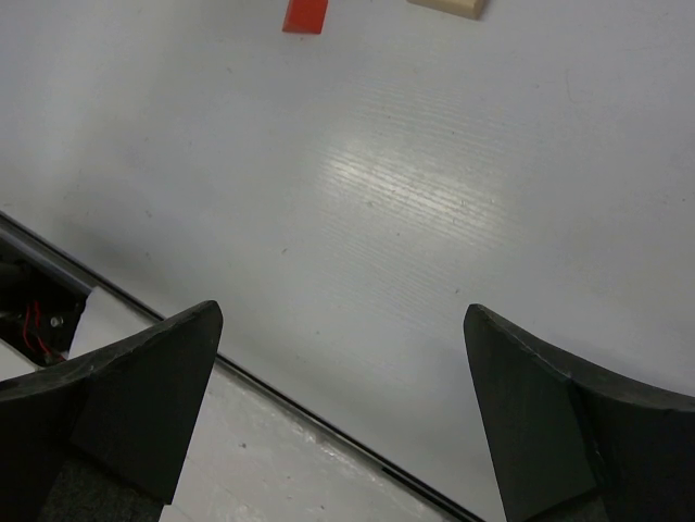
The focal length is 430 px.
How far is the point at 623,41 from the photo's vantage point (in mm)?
261

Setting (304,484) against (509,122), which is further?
(304,484)

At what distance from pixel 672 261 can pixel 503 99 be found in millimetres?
145

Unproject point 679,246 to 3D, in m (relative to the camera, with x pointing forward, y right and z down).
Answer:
(0.246, 0.188, -0.007)

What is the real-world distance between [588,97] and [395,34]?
146 mm

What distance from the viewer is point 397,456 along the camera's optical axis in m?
0.310

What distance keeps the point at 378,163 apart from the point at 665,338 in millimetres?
217

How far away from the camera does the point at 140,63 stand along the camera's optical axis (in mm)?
432

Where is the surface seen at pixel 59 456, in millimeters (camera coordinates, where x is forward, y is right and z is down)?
(71, -50, 33)

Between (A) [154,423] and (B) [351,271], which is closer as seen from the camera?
(A) [154,423]

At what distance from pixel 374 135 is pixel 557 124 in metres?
0.128

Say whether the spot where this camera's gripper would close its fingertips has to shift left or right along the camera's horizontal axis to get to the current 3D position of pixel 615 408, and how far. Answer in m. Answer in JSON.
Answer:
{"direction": "right", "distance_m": 0.044}

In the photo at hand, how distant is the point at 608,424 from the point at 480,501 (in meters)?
0.266

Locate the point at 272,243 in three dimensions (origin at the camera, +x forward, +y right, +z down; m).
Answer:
(0.359, -0.072, -0.012)

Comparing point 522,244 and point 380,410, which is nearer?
point 522,244

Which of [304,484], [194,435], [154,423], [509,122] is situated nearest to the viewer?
[154,423]

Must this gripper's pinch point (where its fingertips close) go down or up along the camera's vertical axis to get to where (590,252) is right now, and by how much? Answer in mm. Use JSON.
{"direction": "up", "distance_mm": 22}

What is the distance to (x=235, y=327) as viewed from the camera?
37.2cm

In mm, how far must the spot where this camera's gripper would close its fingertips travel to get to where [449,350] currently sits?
170

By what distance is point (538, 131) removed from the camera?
27.9 centimetres

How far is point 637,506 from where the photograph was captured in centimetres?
6.2

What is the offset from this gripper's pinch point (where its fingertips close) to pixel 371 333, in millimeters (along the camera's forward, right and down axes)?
(171, 17, 37)

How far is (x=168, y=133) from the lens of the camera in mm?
412

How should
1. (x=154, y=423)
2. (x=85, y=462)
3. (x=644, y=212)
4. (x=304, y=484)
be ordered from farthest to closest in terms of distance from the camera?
(x=304, y=484)
(x=644, y=212)
(x=154, y=423)
(x=85, y=462)

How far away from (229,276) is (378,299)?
0.141 metres

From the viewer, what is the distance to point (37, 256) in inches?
18.61

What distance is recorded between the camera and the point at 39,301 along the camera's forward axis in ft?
1.530
